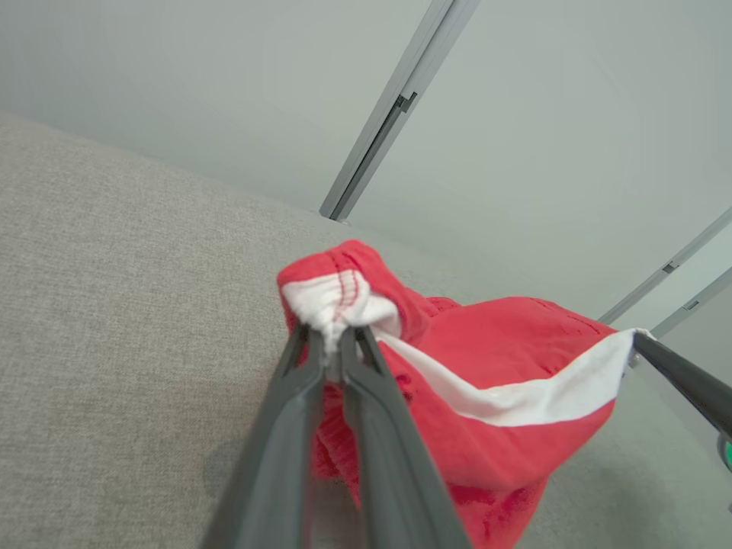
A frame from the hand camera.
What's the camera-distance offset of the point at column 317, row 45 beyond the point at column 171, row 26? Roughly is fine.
approx. 70 millimetres
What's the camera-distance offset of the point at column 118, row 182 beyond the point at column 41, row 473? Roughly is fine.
approx. 139 millimetres
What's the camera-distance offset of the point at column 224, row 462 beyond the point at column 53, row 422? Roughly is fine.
approx. 24 millimetres
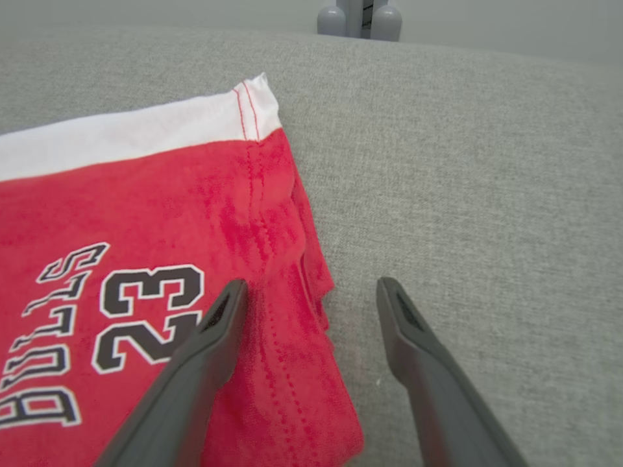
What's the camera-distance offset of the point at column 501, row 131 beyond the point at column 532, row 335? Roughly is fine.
approx. 52 millimetres
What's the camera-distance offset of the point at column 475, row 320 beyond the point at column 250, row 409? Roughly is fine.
approx. 21 millimetres
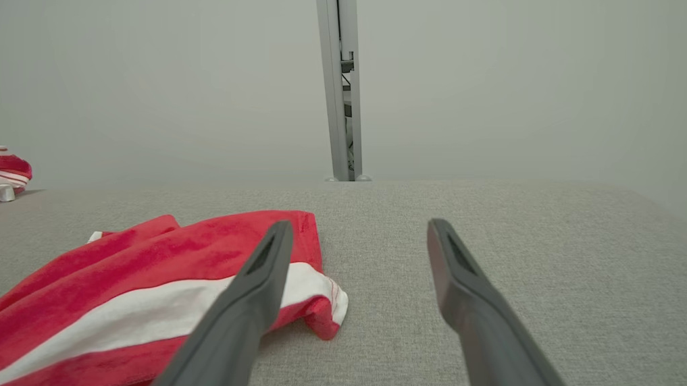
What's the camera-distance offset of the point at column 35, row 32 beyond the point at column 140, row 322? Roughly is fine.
approx. 441 millimetres
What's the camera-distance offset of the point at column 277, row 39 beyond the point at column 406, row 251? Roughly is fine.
approx. 308 millimetres
